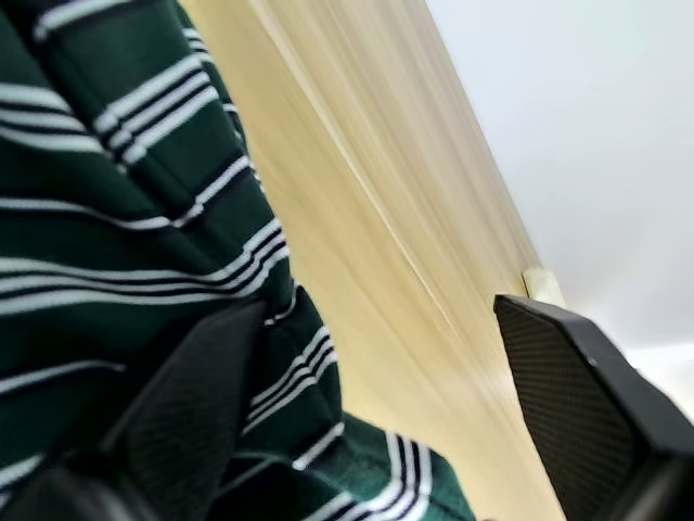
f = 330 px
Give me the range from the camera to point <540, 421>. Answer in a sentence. From the viewpoint of this photo, point <540, 421> is 7.5 cm away.
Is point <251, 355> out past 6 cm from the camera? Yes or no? Yes
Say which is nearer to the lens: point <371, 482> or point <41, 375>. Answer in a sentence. Between point <371, 482> and point <41, 375>, the one that comes first in depth is point <41, 375>.
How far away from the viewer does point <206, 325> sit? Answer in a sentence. The photo places point <206, 325> at a depth of 6.8 cm.
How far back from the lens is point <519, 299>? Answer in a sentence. Point <519, 299> sits 9.1 cm from the camera.
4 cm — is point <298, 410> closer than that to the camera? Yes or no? No
